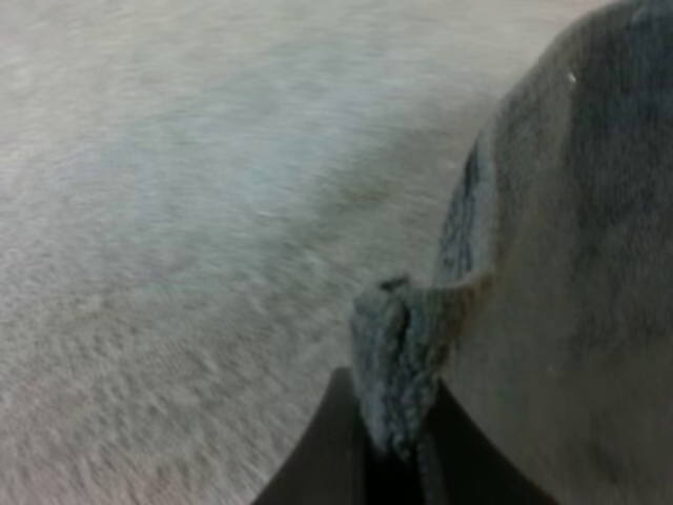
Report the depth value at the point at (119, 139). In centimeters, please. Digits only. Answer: 26.5
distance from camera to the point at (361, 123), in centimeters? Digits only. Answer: 27.7
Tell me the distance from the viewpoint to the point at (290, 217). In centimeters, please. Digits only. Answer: 27.1
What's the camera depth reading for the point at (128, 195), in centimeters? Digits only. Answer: 26.4
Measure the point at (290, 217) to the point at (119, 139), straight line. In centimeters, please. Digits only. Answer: 7.7
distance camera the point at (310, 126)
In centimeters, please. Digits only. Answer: 27.4
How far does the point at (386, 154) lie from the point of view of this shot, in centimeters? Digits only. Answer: 27.7
